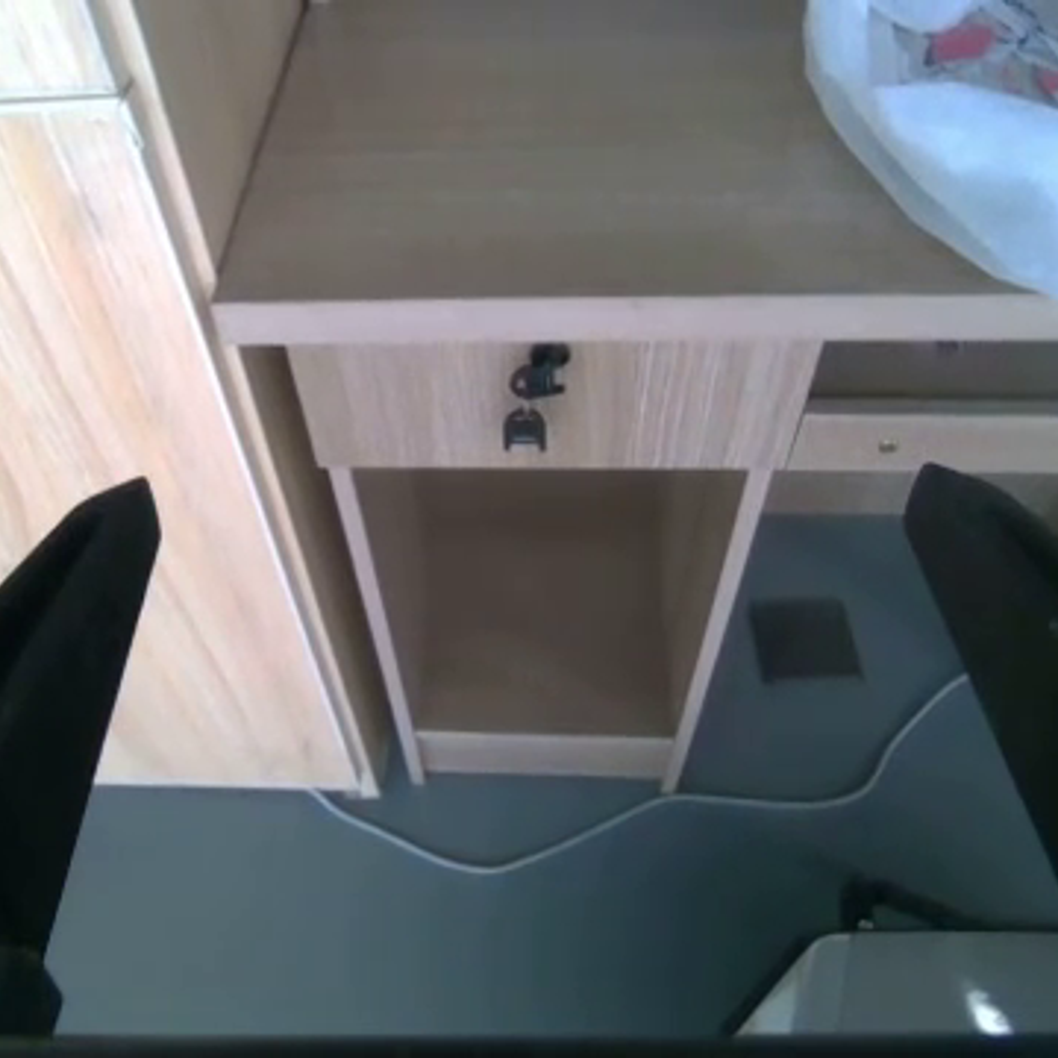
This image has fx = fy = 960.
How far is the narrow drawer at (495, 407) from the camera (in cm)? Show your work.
Actual size ~ 29.3 cm
Edge pixels: (307, 409), (801, 405)
Size in the image = sqrt((801 - 307)**2 + (409 - 405)**2) = 494 px
Depth = focal length * actual size / size in the image = 960 * 29.3 / 494 = 56.9 cm
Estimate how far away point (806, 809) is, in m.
1.048
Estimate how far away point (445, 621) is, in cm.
105.8
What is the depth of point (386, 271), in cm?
51.9
